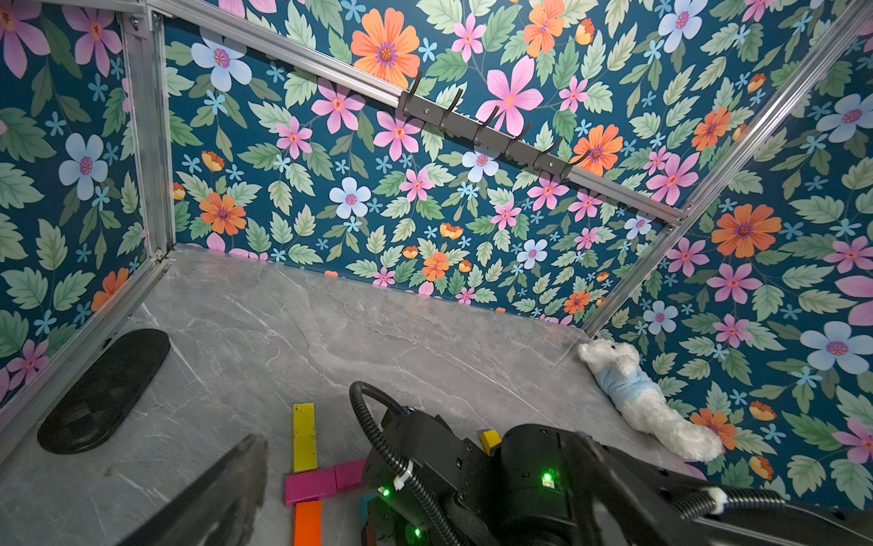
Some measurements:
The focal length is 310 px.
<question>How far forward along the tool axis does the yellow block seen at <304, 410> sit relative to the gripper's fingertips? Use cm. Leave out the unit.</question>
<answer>25.2</answer>
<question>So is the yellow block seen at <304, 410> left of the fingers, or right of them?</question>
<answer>left</answer>
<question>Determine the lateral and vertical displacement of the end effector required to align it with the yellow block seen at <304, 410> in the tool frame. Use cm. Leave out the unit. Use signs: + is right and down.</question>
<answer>(-17.1, 27.9)</answer>
